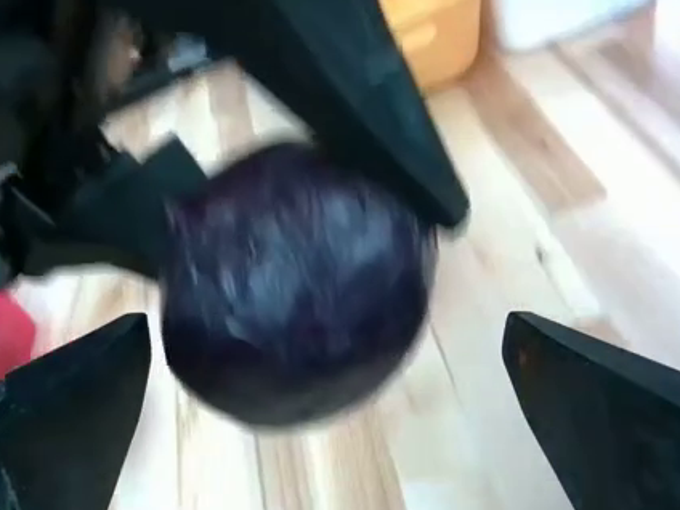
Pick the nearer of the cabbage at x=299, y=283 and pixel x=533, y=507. cabbage at x=299, y=283
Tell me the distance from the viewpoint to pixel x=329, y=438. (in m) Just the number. 0.297
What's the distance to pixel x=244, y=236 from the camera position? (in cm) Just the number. 9.1
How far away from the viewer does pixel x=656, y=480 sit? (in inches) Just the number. 2.9
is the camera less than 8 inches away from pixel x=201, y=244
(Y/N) Y.
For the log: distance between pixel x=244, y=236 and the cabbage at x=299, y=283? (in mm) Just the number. 13
